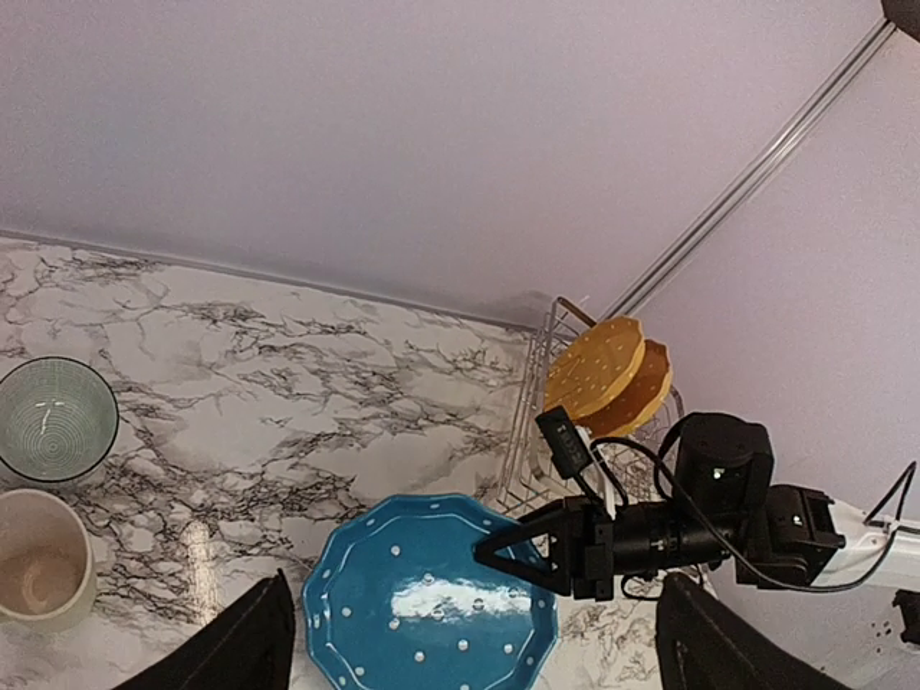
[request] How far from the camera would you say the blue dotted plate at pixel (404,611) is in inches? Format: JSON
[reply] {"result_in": 13.0}
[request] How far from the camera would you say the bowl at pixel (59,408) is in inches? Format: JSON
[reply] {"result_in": 12.7}
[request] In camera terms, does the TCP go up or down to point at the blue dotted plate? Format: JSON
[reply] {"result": "down"}
